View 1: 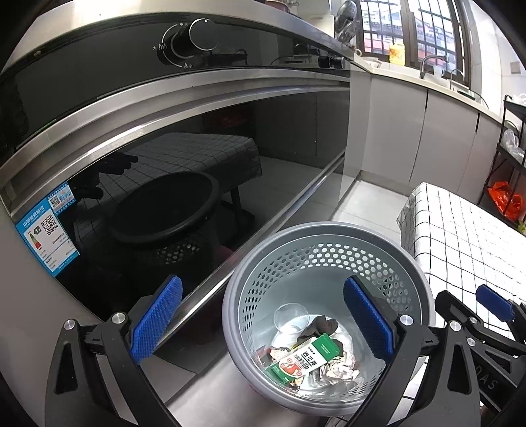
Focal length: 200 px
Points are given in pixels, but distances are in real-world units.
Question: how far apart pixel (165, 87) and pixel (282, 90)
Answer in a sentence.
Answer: Pixel (282, 90) lies at a distance from pixel (165, 87) of about 22.2 cm.

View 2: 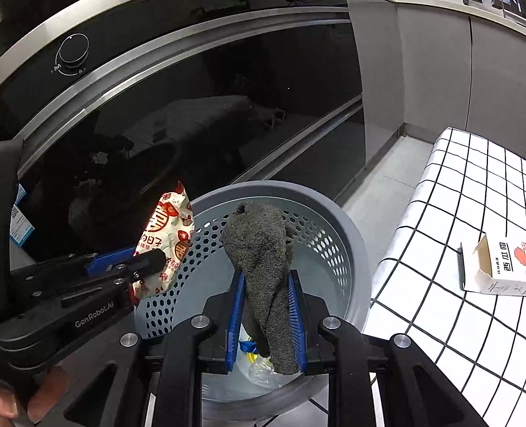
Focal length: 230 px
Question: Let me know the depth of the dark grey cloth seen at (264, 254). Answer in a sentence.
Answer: The depth of the dark grey cloth seen at (264, 254) is 12.9 cm.

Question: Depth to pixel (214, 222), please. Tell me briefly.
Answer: The camera's distance to pixel (214, 222) comes out to 32.4 cm.

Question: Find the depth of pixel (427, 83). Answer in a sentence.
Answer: In this image, the depth of pixel (427, 83) is roughly 76.0 cm.

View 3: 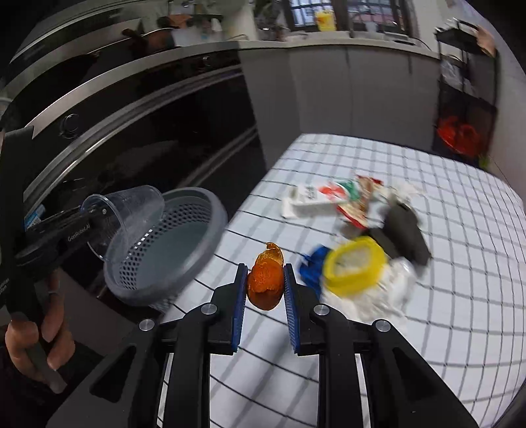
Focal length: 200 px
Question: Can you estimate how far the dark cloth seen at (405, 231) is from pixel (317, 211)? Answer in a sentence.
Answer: The 3D distance between pixel (317, 211) and the dark cloth seen at (405, 231) comes to 13.8 cm.

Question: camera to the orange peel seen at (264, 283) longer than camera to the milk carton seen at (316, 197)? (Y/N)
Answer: N

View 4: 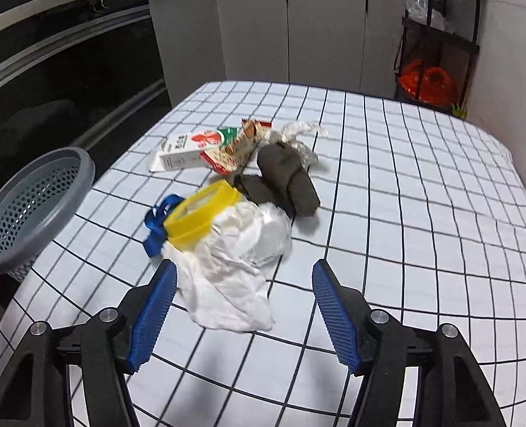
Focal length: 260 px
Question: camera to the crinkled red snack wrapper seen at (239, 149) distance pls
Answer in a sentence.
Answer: Relative to the camera, the crinkled red snack wrapper seen at (239, 149) sits at a depth of 29.0 cm.

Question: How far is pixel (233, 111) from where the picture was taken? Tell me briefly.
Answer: The camera is separated from pixel (233, 111) by 43.5 cm.

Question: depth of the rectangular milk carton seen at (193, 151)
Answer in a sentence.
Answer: From where the picture was taken, the rectangular milk carton seen at (193, 151) is about 30.8 cm away.

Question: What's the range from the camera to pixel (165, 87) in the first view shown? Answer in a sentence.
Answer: In camera coordinates, pixel (165, 87) in the first view shown has a depth of 15.2 cm.

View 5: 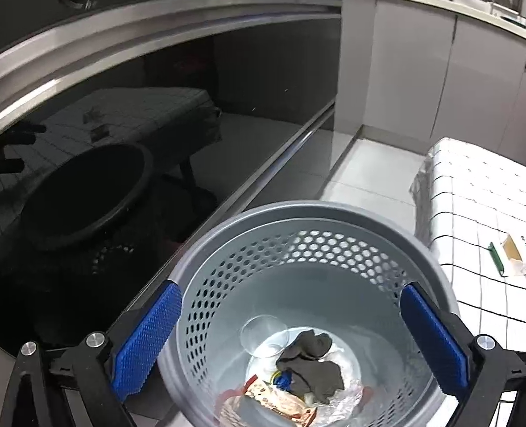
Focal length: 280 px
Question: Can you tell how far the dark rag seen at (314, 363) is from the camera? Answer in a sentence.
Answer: The dark rag seen at (314, 363) has a depth from the camera of 34.8 cm.

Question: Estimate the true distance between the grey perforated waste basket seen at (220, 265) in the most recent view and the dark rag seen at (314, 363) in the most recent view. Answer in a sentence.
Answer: Measured in 3D, the distance from the grey perforated waste basket seen at (220, 265) in the most recent view to the dark rag seen at (314, 363) in the most recent view is 20.4 cm.

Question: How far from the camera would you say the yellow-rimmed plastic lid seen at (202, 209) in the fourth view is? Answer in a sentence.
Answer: The image puts the yellow-rimmed plastic lid seen at (202, 209) in the fourth view at a depth of 19.4 cm.

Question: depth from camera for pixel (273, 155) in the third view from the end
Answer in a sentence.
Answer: The camera is separated from pixel (273, 155) in the third view from the end by 103.6 cm.

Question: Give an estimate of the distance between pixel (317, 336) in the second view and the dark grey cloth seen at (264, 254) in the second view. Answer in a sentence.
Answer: The direct distance between pixel (317, 336) in the second view and the dark grey cloth seen at (264, 254) in the second view works out to 6.4 cm.

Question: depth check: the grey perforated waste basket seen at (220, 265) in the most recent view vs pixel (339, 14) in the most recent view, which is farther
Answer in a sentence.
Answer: Depth comparison of the grey perforated waste basket seen at (220, 265) in the most recent view and pixel (339, 14) in the most recent view: the farther is pixel (339, 14) in the most recent view.

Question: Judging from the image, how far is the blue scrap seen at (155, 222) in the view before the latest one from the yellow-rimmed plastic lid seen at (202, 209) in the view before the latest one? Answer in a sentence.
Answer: The vector from the blue scrap seen at (155, 222) in the view before the latest one to the yellow-rimmed plastic lid seen at (202, 209) in the view before the latest one has a length of 7.5 cm.

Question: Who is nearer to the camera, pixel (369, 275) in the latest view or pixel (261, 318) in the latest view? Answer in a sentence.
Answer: Of pixel (261, 318) in the latest view and pixel (369, 275) in the latest view, the one nearer the lens is pixel (369, 275) in the latest view.

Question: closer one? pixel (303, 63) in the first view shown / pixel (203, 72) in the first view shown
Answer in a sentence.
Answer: In the comparison between pixel (303, 63) in the first view shown and pixel (203, 72) in the first view shown, the closer to the camera is pixel (203, 72) in the first view shown.

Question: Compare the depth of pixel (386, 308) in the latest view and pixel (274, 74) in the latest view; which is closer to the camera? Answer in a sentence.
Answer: Looking at pixel (386, 308) in the latest view and pixel (274, 74) in the latest view, the camera sits closer to pixel (386, 308) in the latest view.

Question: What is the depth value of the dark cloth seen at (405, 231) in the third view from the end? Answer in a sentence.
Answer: Measured from the camera, the dark cloth seen at (405, 231) in the third view from the end is 20.2 cm away.

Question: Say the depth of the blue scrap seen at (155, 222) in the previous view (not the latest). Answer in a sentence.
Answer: The blue scrap seen at (155, 222) in the previous view (not the latest) appears at a camera distance of 23.9 cm.

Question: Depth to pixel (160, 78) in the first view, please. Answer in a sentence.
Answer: Measured from the camera, pixel (160, 78) in the first view is 14.4 cm away.

